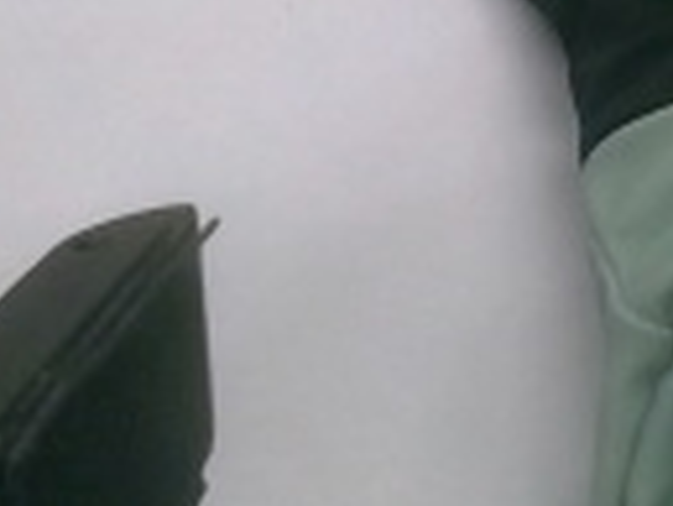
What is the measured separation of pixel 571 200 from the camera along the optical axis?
0.576ft

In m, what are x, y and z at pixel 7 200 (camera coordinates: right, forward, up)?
(-0.051, 0.190, 0.009)

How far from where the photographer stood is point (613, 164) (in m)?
0.145

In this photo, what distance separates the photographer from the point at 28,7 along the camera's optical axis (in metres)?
0.222

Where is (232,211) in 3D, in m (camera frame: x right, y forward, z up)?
(-0.016, 0.182, 0.007)

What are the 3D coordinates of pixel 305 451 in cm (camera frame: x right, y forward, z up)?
(-0.4, 15.4, -2.6)

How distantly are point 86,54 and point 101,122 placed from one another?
0.061ft

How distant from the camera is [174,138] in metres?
0.195

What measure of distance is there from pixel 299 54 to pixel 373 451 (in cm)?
8.2

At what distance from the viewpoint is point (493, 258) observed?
17.0 centimetres

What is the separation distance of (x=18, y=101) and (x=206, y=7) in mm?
38

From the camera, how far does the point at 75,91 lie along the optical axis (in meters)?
0.205

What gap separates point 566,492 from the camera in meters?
0.145

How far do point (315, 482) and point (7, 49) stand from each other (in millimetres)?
108

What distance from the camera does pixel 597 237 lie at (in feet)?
0.465

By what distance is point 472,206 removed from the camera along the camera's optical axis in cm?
17.7
